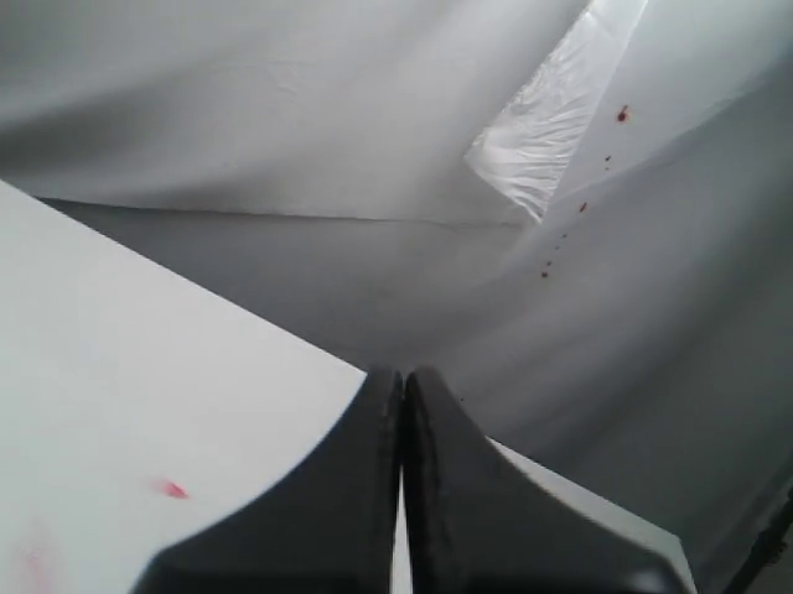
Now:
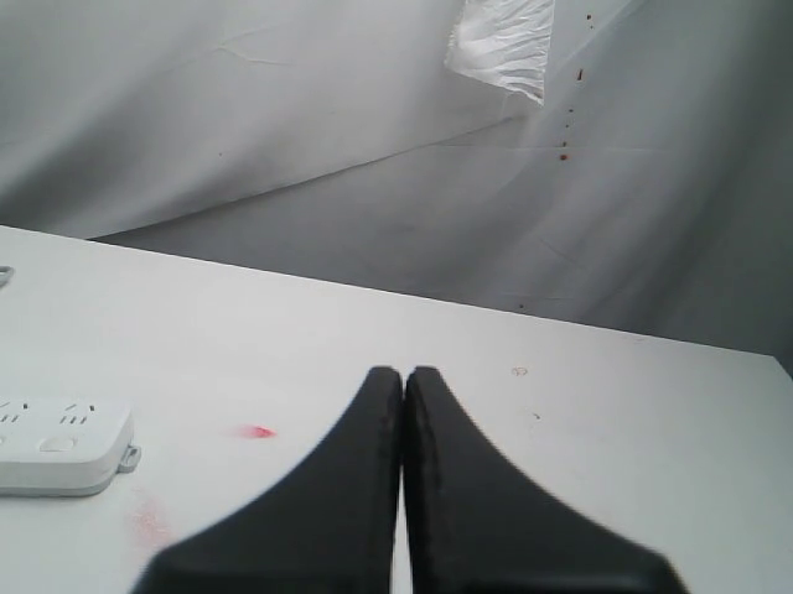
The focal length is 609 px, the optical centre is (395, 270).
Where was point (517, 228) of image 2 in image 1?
[482, 325]
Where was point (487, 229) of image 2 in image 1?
[454, 317]
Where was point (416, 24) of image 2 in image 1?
[450, 111]
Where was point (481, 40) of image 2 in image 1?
[504, 149]
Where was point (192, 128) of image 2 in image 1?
[206, 132]
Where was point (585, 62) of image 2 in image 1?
[591, 198]
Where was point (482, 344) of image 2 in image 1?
hidden
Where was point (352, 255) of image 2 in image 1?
[319, 300]
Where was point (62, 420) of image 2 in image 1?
out of view
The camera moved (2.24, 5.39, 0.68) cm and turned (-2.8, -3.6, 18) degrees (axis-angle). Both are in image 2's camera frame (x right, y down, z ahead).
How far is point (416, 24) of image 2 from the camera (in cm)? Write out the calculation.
Match in image 1: (450, 111)
Lens distortion: small
With the camera's turn undone = (450, 111) rotated by (2.8, 3.6, -18) degrees = (432, 63)
Shift in y = 63 - 24 = 39 px
Pixels from centre = 63 - 270 = -207 px
Depth = (focal length * move down - pixels from centre * move ahead) / shift = (609 * 5.39 - (-207) * 0.68) / 39 = (3282.51 - (-140.76)) / 39 = 3423.27 / 39 = 87.8 cm
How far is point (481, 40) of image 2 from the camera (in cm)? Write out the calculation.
Match in image 1: (504, 149)
Lens distortion: small
With the camera's turn undone = (504, 149) rotated by (2.8, 3.6, -18) degrees = (496, 82)
Shift in y = 82 - 40 = 42 px
Pixels from centre = 82 - 270 = -188 px
Depth = (focal length * move down - pixels from centre * move ahead) / shift = (609 * 5.39 - (-188) * 0.68) / 42 = (3282.51 - (-127.84)) / 42 = 3410.35 / 42 = 81.2 cm
